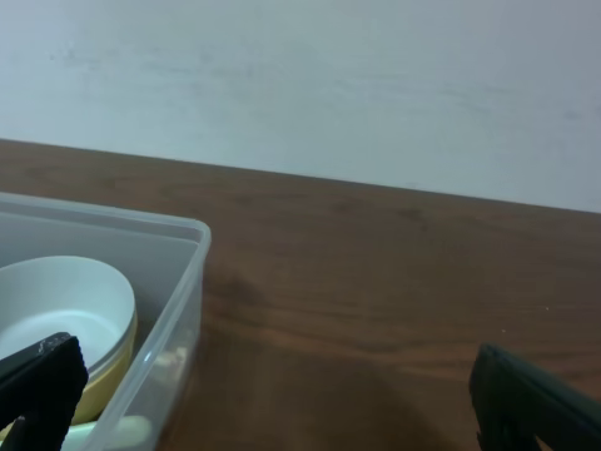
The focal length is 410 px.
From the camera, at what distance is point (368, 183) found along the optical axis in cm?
60.1

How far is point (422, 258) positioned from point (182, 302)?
30.7 cm

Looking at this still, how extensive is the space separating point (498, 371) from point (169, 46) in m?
0.563

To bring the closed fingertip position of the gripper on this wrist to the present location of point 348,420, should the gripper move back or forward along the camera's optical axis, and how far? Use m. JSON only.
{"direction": "forward", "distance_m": 0.180}

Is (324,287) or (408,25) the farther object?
(408,25)

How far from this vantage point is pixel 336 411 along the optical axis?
10.99 inches

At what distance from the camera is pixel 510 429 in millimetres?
85

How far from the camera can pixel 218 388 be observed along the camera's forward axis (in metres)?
0.284

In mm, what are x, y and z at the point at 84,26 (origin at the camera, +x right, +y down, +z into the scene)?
(-295, -272, 531)

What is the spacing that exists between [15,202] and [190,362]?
178 mm

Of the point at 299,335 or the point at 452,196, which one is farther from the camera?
the point at 452,196

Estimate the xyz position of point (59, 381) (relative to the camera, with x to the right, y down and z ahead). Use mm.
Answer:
(-52, 33, 83)

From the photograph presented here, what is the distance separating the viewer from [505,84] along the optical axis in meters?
0.516

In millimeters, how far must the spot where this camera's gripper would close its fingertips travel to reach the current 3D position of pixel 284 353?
233

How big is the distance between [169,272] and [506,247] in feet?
1.275

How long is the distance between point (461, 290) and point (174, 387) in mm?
284

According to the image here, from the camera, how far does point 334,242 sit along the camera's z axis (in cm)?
46.5

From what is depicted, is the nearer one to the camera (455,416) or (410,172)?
(455,416)

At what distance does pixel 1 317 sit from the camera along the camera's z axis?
263 millimetres

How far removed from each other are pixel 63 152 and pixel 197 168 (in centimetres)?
22.2

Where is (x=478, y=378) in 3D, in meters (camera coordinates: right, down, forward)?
(0.041, 0.035, 0.096)

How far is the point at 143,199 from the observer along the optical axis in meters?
0.508

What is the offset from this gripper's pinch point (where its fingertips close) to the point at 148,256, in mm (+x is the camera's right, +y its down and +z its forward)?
(-104, -12, 194)

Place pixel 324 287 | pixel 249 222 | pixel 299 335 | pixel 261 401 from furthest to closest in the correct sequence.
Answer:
1. pixel 249 222
2. pixel 324 287
3. pixel 299 335
4. pixel 261 401

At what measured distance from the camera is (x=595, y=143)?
542 mm

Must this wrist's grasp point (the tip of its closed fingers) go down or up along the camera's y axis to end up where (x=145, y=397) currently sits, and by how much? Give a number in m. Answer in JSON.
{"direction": "down", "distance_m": 0.054}

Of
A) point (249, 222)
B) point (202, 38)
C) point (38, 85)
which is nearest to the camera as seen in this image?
point (249, 222)
